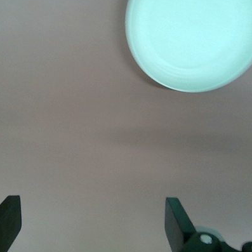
how far do the fingers have to go forward to get to the green plate at (198, 23)
It's 27 centimetres.

I want to point straight at the green plate at (198, 23). In my camera view, up or down?
Head up to aim at the green plate at (198, 23).

Relative to my gripper, is the green plate at (198, 23) on the left or the right?
Pretty sure it's right.

